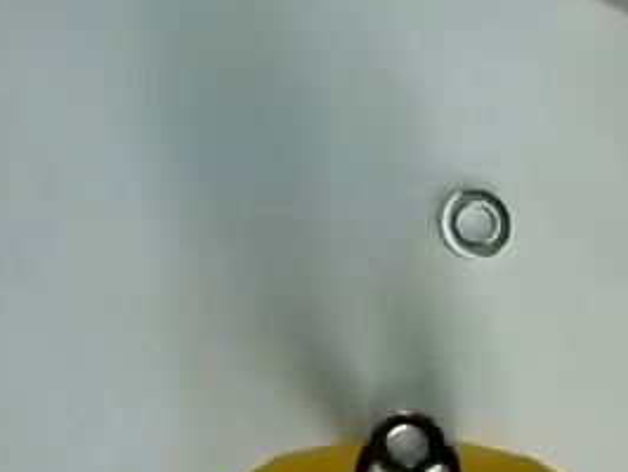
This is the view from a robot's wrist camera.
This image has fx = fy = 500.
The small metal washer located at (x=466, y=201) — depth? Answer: Around 14.0 centimetres
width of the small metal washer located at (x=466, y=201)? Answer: Around 1.9 centimetres
